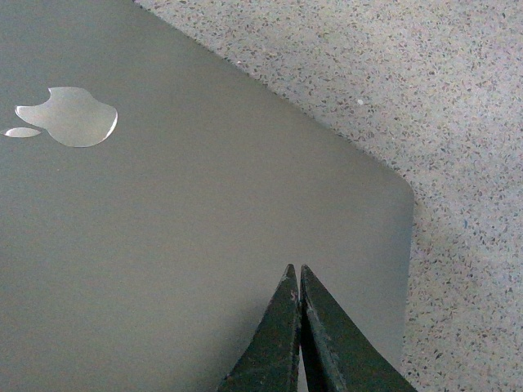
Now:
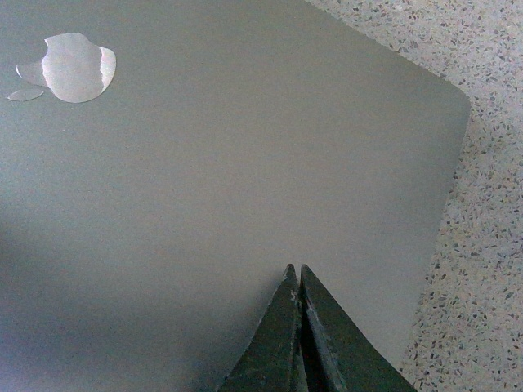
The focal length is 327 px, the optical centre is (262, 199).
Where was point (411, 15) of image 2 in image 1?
[370, 109]
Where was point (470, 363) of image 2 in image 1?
out of view
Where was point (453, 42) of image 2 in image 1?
[403, 134]
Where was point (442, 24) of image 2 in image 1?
[396, 118]
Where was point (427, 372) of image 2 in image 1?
out of view
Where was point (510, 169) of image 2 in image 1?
[444, 247]
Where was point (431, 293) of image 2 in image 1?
hidden
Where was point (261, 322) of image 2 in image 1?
on the gripper
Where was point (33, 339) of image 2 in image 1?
out of view
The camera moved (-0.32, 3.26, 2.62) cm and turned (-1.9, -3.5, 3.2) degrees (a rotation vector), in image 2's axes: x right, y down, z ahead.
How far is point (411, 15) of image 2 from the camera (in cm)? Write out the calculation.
In image 1: (370, 109)
Lens distortion: small
Corrected for the turn = (370, 109) rotated by (1.9, 3.5, -3.2) degrees = (388, 88)
Disparity in y = 88 - 15 = 73 px
Pixels from centre = 88 - 199 = -111 px
Depth = (focal length * move down - pixels from centre * move ahead) / disparity = (327 * 3.26 - (-111) * 2.62) / 73 = (1066.02 - (-290.82)) / 73 = 1356.84 / 73 = 18.6 cm
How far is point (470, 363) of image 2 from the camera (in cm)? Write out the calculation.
In image 1: out of view, so can't triangulate
Depth: about 15.3 cm
